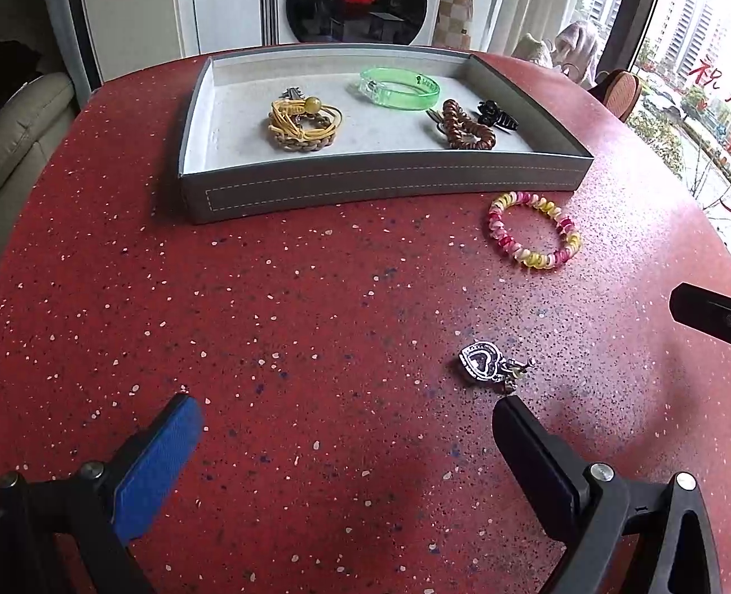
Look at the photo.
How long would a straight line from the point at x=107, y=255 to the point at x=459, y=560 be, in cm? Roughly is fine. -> ~24 centimetres
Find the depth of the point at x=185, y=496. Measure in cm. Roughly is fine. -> ~11 centimetres
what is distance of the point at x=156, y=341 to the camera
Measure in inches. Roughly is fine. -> ~6 inches
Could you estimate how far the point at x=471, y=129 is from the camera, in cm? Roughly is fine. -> ~25 centimetres
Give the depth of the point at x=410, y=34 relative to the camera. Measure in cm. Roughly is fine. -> ~102 centimetres
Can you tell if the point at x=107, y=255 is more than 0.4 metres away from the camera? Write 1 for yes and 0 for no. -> 0
